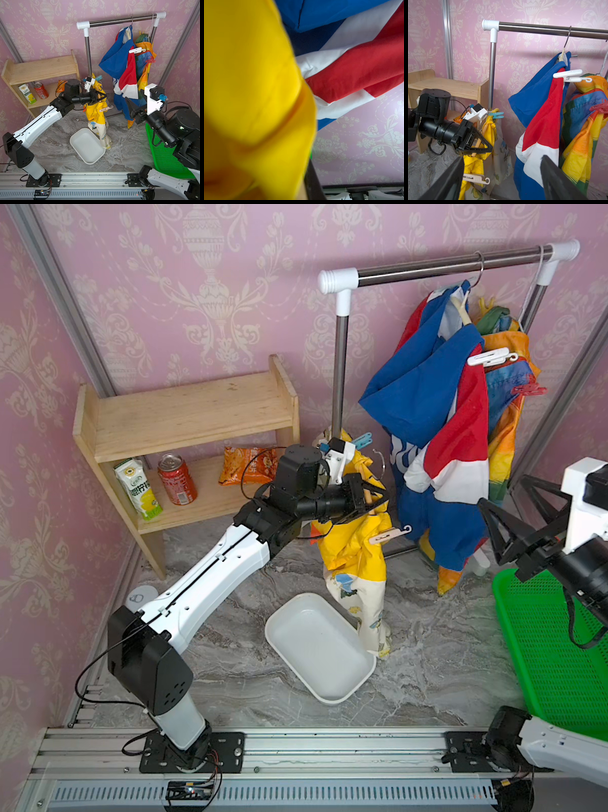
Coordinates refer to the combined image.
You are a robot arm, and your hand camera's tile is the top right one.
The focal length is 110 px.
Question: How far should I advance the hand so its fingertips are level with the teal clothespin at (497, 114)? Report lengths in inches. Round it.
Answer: 11 in

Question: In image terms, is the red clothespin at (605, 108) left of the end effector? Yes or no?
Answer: No

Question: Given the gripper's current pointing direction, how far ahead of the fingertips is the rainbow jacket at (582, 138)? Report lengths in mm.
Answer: 114 mm

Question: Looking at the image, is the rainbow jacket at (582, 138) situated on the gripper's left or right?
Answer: Right

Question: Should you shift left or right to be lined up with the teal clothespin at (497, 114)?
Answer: Left

